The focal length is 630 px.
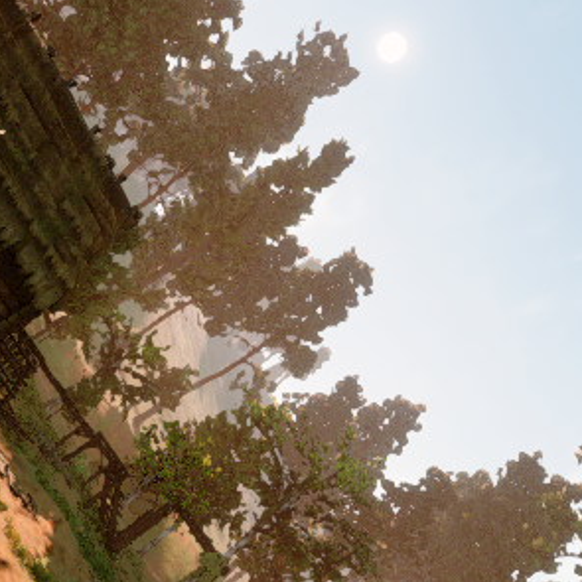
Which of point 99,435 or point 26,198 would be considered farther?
point 99,435

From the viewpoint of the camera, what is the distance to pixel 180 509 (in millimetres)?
25865

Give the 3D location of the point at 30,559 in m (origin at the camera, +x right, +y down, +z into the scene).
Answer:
(-4.95, 5.05, 11.28)

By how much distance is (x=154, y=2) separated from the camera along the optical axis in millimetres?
46243

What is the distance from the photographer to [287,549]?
34522 mm

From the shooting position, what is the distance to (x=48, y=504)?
51.2 feet

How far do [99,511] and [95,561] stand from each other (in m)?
6.85

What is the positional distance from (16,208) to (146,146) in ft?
140

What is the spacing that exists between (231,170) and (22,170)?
52180mm

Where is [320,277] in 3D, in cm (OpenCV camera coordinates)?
(269, -149, 6912)

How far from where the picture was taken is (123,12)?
137 ft

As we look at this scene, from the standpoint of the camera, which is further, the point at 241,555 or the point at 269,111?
the point at 269,111

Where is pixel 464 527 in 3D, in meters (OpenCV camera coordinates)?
(17.01, 23.99, 66.45)

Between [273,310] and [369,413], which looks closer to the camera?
[273,310]

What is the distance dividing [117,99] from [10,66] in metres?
30.0

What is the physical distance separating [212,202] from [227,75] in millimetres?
13902

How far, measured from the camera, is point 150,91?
52.9 metres

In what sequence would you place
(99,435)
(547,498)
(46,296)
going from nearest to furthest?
(46,296) < (99,435) < (547,498)

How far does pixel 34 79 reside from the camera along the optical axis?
19029 millimetres

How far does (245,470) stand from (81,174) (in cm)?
3003

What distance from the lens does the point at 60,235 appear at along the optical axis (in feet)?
61.3

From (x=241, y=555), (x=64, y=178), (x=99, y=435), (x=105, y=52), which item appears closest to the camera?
(x=64, y=178)

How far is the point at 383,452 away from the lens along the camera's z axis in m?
76.3
